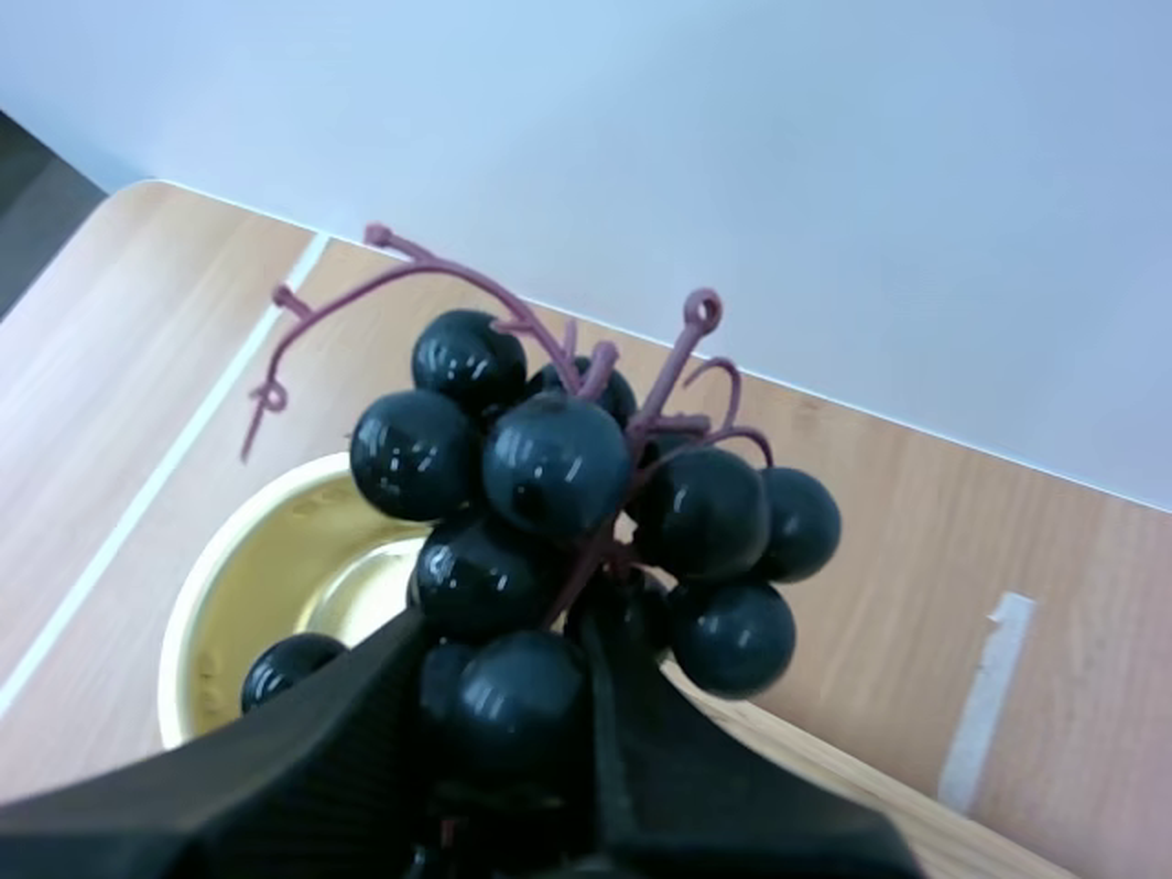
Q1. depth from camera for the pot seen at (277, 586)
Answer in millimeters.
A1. Maybe 338 mm.

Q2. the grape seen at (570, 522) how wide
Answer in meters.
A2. Just about 0.022 m.

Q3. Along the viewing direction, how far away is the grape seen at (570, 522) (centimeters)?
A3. Somewhere near 10.5 cm.

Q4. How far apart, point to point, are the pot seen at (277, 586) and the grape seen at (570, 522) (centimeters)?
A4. Roughly 28.1 cm in a straight line.

